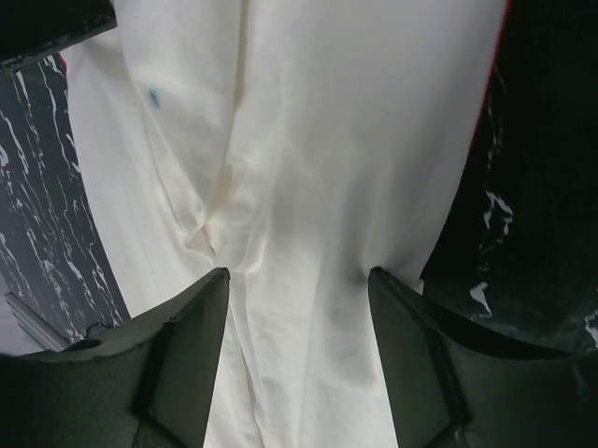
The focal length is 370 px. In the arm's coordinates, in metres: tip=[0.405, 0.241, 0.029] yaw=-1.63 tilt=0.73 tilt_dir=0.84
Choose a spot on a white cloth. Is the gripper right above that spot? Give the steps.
White cloth: pixel (278, 142)
Going straight down, the gripper lands at: (313, 264)
Error right in the image ~ -0.015 m
Error up in the image ~ 0.051 m
Image right, in the arm's axes = (cos(yaw), sin(yaw)) = (cos(-1.63), sin(-1.63)) = (-0.059, -0.998)
Image up, in the arm's axes = (-sin(yaw), cos(yaw)) = (0.998, -0.059)
Move = error right * image right + error up * image up = -0.015 * (-0.059, -0.998) + 0.051 * (0.998, -0.059) = (0.052, 0.012) m
Target = tip + move = (0.405, 0.241) + (0.052, 0.012) = (0.457, 0.253) m
Distance to move = sqrt(0.052**2 + 0.012**2) = 0.053 m
Lined up (within 0.02 m)? 0.053 >= 0.02, so no
